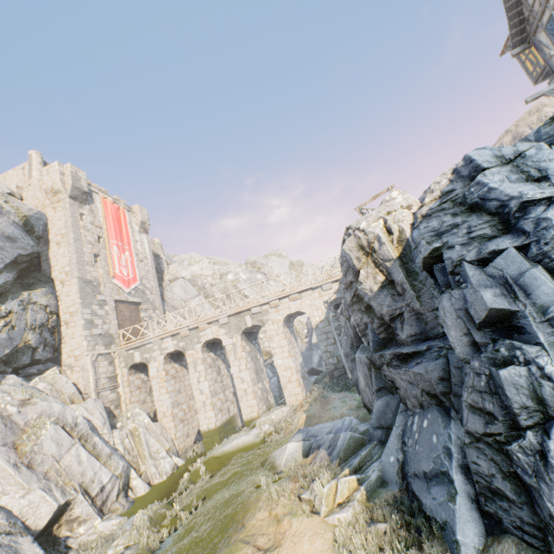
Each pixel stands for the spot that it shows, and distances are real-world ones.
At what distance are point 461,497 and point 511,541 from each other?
0.77 meters

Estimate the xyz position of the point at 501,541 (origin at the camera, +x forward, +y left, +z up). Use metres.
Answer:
(4.49, -3.64, -4.28)

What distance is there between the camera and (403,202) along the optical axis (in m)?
8.48

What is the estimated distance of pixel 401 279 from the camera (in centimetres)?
786

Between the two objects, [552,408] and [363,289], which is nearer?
[552,408]

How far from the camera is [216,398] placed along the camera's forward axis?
19.0 meters

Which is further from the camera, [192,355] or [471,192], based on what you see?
[192,355]

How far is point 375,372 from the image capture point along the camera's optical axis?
9477 millimetres

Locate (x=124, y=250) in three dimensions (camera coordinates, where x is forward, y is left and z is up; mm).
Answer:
(24938, 13755, 2377)

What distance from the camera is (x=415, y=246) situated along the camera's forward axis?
7316 mm

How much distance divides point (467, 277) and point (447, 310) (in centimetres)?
79

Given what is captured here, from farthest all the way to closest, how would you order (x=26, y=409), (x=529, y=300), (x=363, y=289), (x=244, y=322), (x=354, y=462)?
(x=244, y=322)
(x=26, y=409)
(x=363, y=289)
(x=354, y=462)
(x=529, y=300)

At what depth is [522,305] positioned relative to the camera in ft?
16.2

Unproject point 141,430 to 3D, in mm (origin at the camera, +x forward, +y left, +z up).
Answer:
(17250, 8436, -9568)

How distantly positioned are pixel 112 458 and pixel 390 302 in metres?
15.7

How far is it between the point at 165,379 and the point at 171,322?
10165 millimetres

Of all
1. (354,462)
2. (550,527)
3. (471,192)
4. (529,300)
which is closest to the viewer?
(550,527)

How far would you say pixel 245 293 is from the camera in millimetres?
36344

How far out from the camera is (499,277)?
535 cm

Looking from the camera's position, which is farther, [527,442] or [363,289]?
[363,289]

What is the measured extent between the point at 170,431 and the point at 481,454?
61.6 ft

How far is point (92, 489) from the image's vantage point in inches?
494

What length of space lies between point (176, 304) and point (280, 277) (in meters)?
14.8
